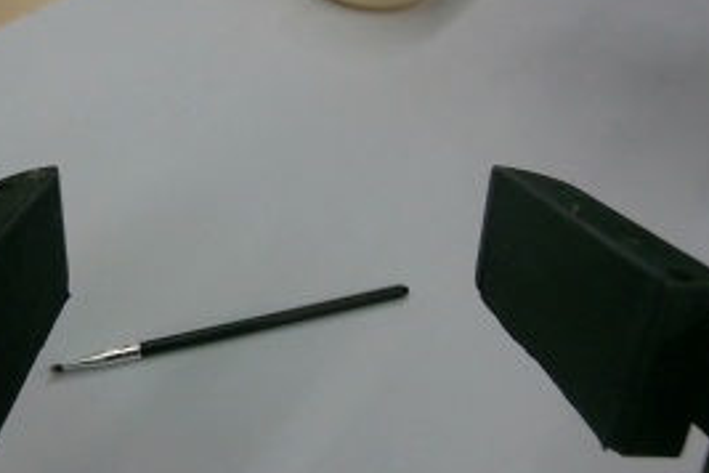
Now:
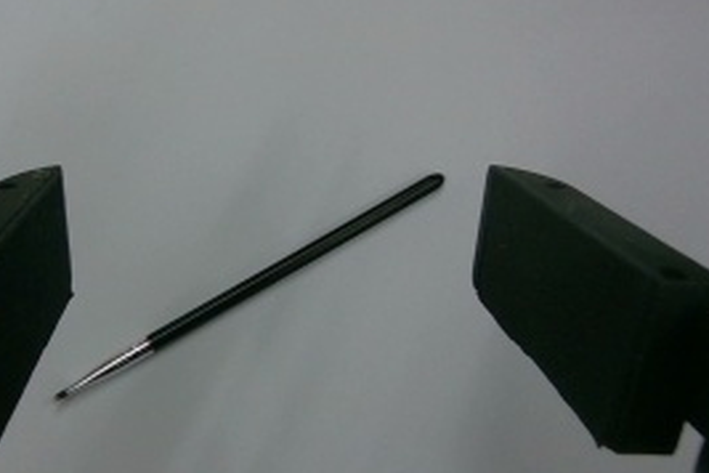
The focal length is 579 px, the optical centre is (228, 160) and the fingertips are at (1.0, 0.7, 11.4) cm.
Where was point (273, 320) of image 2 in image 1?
[258, 358]
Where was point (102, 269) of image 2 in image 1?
[102, 290]
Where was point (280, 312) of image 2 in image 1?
[263, 354]
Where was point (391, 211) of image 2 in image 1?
[363, 302]
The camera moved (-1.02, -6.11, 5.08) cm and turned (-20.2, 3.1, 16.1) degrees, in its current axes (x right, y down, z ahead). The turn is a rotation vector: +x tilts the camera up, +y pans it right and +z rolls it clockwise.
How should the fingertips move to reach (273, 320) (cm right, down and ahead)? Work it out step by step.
Match in image 1: (258, 358)
Lens distortion: small
With the camera's turn undone = (258, 358) rotated by (20.2, -3.1, -16.1) degrees = (249, 138)
Disparity in y = 138 - 320 = -182 px
Pixels from centre = 138 - 160 = -22 px
Depth = (focal length * move down - pixels from centre * move ahead) / disparity = (579 * (-6.11) - (-22) * 5.08) / (-182) = (-3537.69 - (-111.76)) / (-182) = -3425.93 / (-182) = 18.8 cm
Right of the camera = (x - centre x) * depth / focal length = (273 - 228) * 18.8 / 579 = 1.5 cm
Down from the camera = (y - centre y) * depth / focal length = (320 - 160) * 18.8 / 579 = 5.2 cm
From the fingertips = (right, down, depth) - fingertips = (1.5, 5.2, 18.8) - (1.0, 0.7, 11.4) = (0.5, 4.5, 7.4) cm
Between the fingers? no
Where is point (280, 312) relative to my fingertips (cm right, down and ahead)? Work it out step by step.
Match in image 1: (263, 354)
Lens distortion: small
With the camera's turn undone = (263, 354) rotated by (20.2, -3.1, -16.1) degrees = (253, 133)
Disparity in y = 133 - 312 = -179 px
Pixels from centre = 133 - 160 = -27 px
Depth = (focal length * move down - pixels from centre * move ahead) / disparity = (579 * (-6.11) - (-27) * 5.08) / (-179) = (-3537.69 - (-137.16)) / (-179) = -3400.53 / (-179) = 19.0 cm
Right of the camera = (x - centre x) * depth / focal length = (280 - 228) * 19.0 / 579 = 1.7 cm
Down from the camera = (y - centre y) * depth / focal length = (312 - 160) * 19.0 / 579 = 5.0 cm
From the fingertips = (right, down, depth) - fingertips = (1.7, 5.0, 19.0) - (1.0, 0.7, 11.4) = (0.7, 4.3, 7.6) cm
Between the fingers? no
